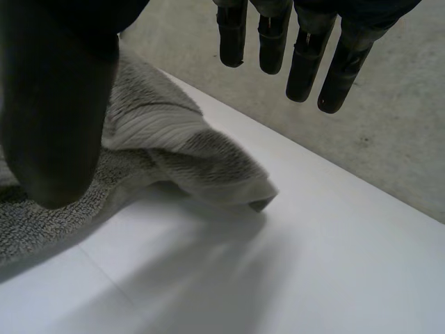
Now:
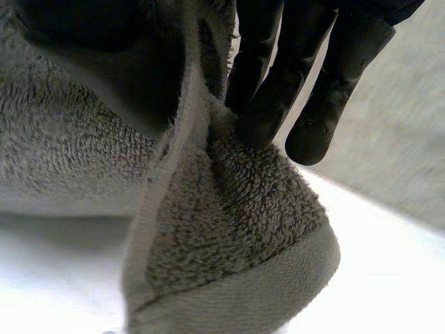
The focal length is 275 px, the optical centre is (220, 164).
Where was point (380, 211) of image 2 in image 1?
[422, 219]
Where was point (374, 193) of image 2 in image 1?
[415, 199]
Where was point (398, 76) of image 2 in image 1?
out of view
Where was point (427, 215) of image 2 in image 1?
out of view
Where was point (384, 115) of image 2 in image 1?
[437, 114]
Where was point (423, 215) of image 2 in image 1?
out of view
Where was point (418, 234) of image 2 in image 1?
out of view
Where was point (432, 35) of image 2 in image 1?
out of view
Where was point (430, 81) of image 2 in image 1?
out of view
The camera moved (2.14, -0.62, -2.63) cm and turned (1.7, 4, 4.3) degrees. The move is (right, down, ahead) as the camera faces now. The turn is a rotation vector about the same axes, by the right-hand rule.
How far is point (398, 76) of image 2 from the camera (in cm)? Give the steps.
In image 1: out of view, so can't triangulate
Estimated depth ~ 52.8 cm
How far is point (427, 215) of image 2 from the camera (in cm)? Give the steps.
In image 1: out of view, so can't triangulate
Estimated depth ~ 55.4 cm
